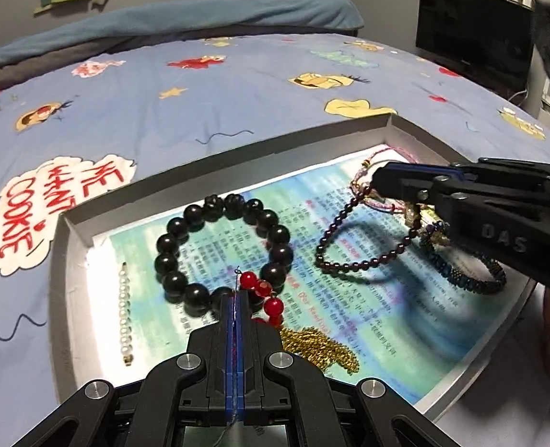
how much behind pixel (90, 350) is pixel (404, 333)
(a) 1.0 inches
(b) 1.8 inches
(a) 1.0 inches
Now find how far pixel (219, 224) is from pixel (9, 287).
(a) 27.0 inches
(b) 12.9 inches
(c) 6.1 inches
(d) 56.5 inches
(c) 6.1 inches
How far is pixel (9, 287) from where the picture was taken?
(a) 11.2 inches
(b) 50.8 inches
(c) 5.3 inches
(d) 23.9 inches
(c) 5.3 inches
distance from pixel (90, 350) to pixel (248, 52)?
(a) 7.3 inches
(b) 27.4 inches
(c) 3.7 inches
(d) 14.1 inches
(b) 27.4 inches
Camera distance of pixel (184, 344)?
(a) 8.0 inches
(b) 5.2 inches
(b) 5.2 inches
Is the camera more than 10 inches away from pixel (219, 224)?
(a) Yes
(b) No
(b) No
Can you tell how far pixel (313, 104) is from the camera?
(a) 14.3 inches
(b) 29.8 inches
(a) 14.3 inches
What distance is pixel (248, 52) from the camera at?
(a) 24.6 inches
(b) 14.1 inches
(a) 24.6 inches
